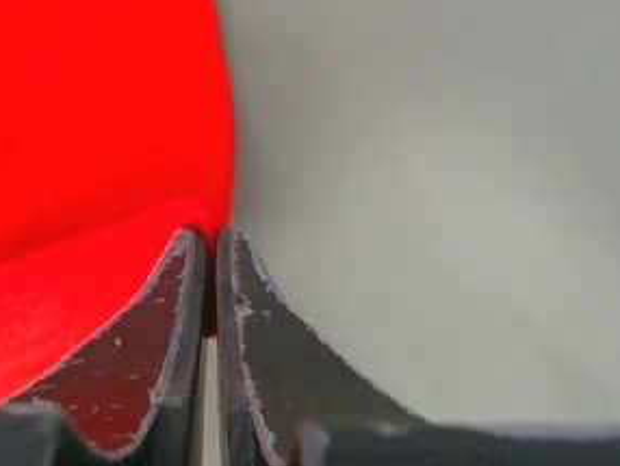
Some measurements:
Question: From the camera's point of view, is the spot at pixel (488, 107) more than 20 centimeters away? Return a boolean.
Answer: True

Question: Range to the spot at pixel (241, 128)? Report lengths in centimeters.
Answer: 34 centimeters

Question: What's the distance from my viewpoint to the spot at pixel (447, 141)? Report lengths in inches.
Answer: 13 inches

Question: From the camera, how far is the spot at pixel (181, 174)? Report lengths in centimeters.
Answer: 33 centimeters

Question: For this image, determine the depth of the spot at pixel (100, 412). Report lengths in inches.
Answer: 3 inches

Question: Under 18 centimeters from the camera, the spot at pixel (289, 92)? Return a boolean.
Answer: False

